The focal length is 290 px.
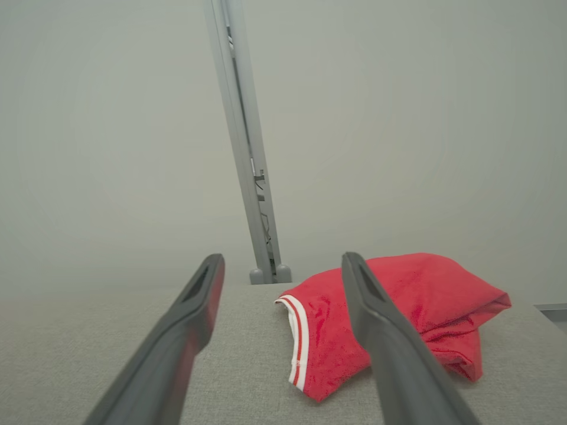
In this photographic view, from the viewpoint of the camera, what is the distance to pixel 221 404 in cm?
25.3

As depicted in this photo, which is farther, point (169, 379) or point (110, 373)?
point (110, 373)

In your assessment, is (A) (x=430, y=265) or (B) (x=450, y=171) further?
(B) (x=450, y=171)

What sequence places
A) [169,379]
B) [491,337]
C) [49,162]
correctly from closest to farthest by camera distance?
1. [169,379]
2. [491,337]
3. [49,162]

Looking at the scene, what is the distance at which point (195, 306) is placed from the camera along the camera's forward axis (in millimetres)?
80

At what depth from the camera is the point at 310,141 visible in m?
0.666

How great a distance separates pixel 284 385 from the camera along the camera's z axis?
0.868ft

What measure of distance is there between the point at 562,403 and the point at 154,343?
0.326 m

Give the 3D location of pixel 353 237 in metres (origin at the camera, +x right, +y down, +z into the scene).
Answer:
(0.174, 0.063, 0.726)

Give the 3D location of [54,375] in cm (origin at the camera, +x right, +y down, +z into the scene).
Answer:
(-27.0, 19.1, 31.5)

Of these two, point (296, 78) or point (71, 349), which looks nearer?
point (71, 349)

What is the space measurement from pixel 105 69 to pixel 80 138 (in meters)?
0.176

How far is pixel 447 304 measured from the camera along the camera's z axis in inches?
11.08

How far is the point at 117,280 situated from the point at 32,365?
512 mm

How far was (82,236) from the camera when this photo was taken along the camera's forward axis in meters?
0.785

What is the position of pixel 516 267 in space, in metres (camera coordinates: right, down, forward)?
(0.571, 0.135, 0.700)

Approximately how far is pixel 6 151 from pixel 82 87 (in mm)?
292

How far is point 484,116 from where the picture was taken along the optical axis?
0.608 m

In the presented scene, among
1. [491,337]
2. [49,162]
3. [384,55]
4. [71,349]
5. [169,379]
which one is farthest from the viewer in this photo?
[49,162]

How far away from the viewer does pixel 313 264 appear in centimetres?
76.6

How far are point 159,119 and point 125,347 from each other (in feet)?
1.661

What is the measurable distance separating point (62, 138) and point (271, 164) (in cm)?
51.3

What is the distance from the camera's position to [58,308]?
1.584 feet
